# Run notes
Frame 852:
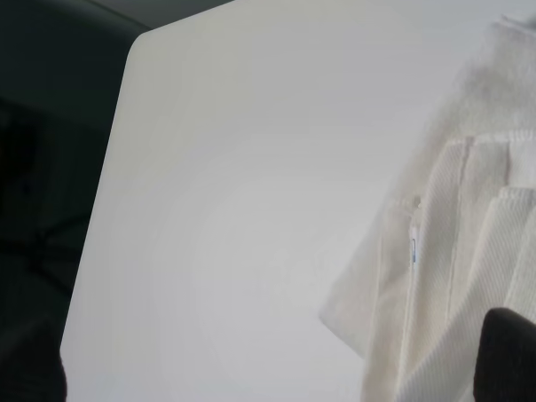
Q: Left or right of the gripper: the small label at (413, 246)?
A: right
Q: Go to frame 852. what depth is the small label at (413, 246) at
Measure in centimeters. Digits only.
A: 29
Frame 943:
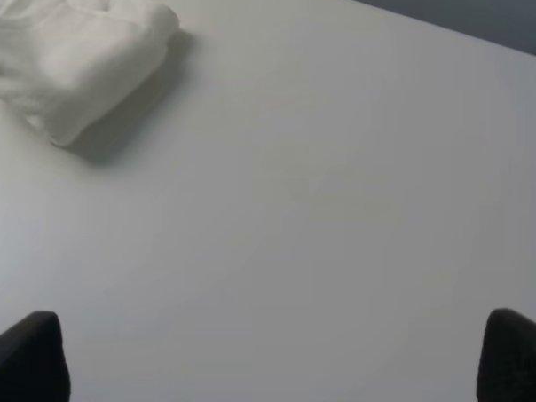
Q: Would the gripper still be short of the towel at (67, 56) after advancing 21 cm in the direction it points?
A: yep
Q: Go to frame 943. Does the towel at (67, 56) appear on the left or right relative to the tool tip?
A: left
